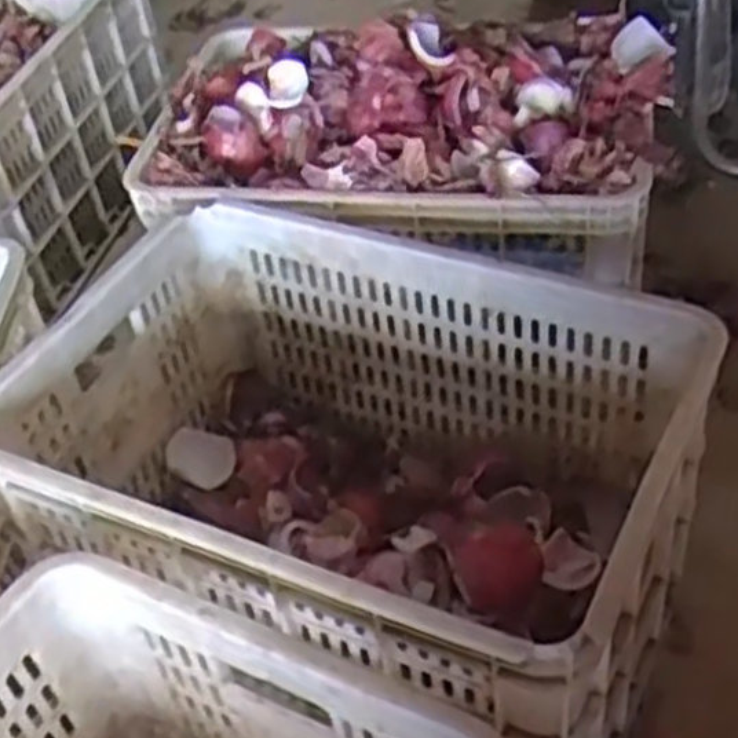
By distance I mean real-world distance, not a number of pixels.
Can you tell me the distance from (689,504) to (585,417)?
0.122 m

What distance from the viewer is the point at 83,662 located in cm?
78.9

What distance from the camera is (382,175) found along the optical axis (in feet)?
3.336

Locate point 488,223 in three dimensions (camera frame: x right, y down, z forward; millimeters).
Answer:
(113, -135, 1002)

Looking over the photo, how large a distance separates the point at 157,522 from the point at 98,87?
831 mm

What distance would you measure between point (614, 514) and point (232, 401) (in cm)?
41.1

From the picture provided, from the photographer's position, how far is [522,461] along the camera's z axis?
40.94 inches

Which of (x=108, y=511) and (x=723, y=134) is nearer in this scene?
(x=108, y=511)

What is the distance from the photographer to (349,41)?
1183 millimetres

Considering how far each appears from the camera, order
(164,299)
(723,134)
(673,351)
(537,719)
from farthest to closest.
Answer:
1. (723,134)
2. (164,299)
3. (673,351)
4. (537,719)

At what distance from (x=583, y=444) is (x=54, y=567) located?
491 mm

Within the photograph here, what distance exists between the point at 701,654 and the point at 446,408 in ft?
1.066

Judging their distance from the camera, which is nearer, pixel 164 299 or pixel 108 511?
pixel 108 511

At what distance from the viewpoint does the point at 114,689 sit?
81.9 cm

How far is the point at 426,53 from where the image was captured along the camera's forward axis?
114.6 cm

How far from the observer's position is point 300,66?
112.8 cm

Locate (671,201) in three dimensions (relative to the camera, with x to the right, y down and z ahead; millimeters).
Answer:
(389, -214, 1365)

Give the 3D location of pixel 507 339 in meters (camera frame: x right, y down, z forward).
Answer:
(0.124, -0.026, 0.950)

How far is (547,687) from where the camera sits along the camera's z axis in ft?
2.199

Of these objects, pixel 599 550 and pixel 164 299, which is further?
pixel 164 299

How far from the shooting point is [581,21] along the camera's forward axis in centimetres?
116.8

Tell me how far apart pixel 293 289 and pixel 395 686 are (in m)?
0.495

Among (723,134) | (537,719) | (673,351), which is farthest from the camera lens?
(723,134)
